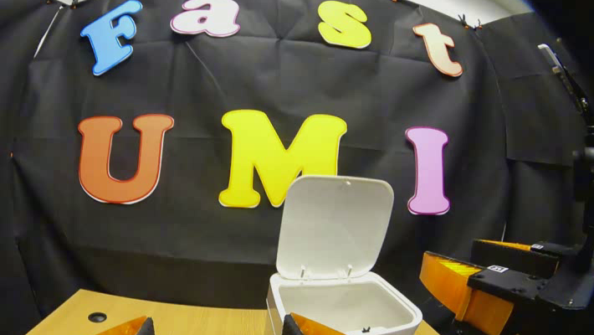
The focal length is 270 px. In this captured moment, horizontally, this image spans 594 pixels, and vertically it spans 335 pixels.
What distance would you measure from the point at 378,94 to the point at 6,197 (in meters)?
1.29

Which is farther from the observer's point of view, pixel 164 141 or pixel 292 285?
pixel 164 141

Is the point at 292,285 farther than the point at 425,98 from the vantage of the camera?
No

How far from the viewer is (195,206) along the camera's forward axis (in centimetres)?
69.1

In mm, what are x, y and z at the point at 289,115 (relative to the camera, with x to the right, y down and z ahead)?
(-15, -174, 790)

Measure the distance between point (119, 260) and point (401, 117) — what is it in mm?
989

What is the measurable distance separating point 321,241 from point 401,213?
1.658 feet

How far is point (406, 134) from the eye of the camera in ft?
2.67

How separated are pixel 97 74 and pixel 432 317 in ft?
4.68

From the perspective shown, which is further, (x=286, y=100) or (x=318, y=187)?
(x=286, y=100)

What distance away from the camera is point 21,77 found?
517mm

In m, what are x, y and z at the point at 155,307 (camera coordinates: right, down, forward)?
(-0.339, 0.396, 0.512)

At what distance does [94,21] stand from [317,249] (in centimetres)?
110.9

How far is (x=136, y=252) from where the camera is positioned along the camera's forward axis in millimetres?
609

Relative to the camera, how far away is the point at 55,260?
558mm

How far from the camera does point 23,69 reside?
521 mm

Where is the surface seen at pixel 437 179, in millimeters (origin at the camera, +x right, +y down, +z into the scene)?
(449, 23, 771)

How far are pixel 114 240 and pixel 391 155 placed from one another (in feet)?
2.93

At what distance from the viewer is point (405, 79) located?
84.3cm

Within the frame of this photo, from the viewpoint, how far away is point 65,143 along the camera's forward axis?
610 mm

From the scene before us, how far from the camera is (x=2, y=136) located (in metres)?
0.46
